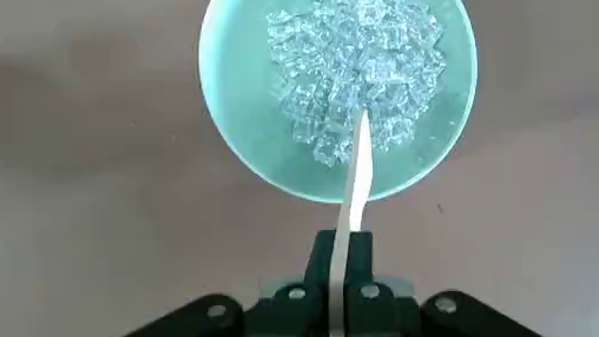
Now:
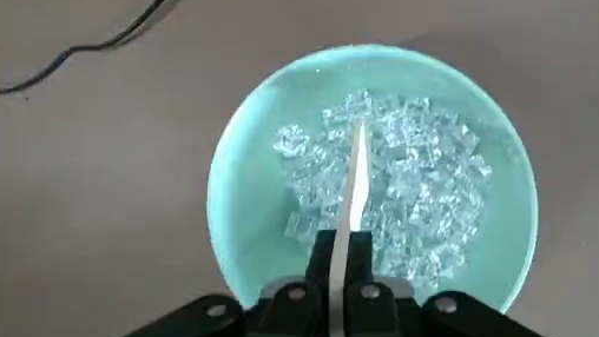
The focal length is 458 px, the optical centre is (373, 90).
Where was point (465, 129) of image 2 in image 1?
[432, 19]
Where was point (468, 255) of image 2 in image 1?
[417, 129]
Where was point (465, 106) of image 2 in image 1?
out of view
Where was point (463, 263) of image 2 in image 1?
[412, 135]
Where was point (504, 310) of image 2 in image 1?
[432, 167]
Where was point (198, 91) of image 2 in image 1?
out of view
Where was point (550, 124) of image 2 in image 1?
[512, 32]
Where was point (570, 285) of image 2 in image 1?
[502, 173]
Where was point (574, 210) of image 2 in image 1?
[519, 110]
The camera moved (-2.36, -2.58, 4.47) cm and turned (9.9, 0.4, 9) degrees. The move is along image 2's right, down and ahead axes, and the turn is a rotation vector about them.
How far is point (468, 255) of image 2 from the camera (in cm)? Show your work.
In image 1: (417, 129)
Lens distortion: small
Corrected for the turn = (417, 129) rotated by (-9.9, -0.4, -9) degrees = (427, 203)
Disparity in y = 203 - 255 = -52 px
Pixels from centre = 203 - 90 = 113 px
Depth = (focal length * move down - pixels from centre * move ahead) / disparity = (458 * (-2.58) - 113 * 4.47) / (-52) = (-1181.64 - 505.11) / (-52) = -1686.75 / (-52) = 32.4 cm
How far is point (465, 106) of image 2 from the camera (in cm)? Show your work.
In image 1: out of view, so can't triangulate
Estimated depth ~ 28.6 cm
